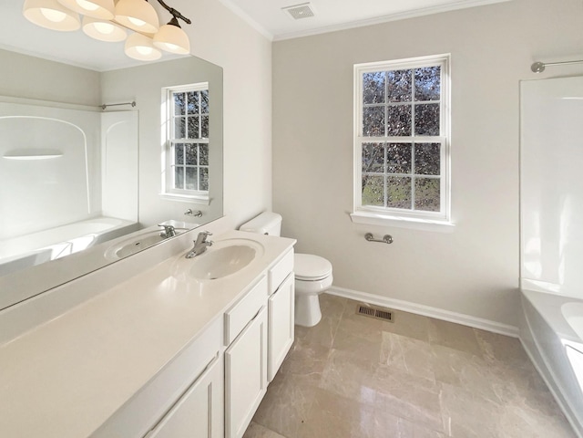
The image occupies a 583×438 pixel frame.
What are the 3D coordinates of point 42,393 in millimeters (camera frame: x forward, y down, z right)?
(659, 416, -594)

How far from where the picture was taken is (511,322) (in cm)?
215

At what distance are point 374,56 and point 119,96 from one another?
2013mm

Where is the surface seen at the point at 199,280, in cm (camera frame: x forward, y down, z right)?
(125, 28, -42)

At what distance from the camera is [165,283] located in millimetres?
1228

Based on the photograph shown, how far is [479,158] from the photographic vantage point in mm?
2100

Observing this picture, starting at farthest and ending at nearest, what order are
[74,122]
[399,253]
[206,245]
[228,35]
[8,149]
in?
[399,253]
[228,35]
[206,245]
[74,122]
[8,149]

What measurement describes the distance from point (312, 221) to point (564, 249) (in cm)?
189

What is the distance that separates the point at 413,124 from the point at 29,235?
2.54 m

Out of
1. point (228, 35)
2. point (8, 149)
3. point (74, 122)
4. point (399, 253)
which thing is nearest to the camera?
point (8, 149)

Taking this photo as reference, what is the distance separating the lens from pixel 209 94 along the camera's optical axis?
1.79 meters

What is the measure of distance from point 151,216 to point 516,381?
7.75ft

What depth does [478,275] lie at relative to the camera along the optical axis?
2.21 meters

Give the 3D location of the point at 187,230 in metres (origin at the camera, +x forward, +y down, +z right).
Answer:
(1.68, 0.07, -0.63)

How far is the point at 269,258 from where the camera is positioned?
1500 mm

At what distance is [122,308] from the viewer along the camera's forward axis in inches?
40.3

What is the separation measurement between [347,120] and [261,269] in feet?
5.61

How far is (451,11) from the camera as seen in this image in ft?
6.80

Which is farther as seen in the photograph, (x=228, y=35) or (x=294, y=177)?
(x=294, y=177)

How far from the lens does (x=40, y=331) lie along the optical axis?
0.91 meters

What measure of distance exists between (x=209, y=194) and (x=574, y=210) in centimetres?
249

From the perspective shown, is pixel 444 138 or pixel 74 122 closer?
pixel 74 122

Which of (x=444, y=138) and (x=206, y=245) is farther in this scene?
(x=444, y=138)
